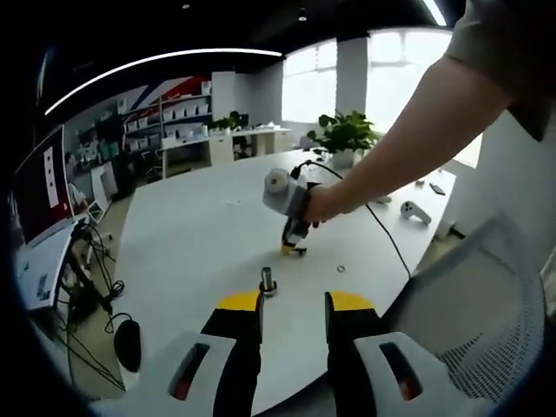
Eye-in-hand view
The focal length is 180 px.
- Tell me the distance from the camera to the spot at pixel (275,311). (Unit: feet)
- 1.0 ft
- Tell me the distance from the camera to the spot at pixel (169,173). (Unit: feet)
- 10.9 ft
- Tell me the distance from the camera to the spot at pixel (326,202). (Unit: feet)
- 1.0 ft
